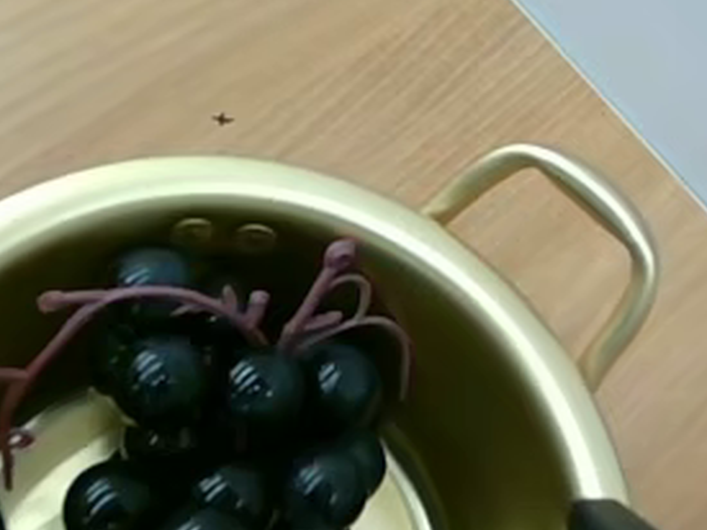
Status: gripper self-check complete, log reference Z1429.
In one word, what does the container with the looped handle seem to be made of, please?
Metal

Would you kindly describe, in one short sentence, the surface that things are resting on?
They are resting on a light brown surface with a wood grain.

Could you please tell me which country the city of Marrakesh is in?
Morocco

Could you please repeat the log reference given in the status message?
Z1429

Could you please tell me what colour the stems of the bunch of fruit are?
Dusky pinkish purple

What's the depth of the round gold metal pot @ (474, 420) in this frame (inches)?
Its depth is about 8.9 in.

From this vantage point, how far off is the surface at (294, 376) (inches)?
It's 8.3 in away.

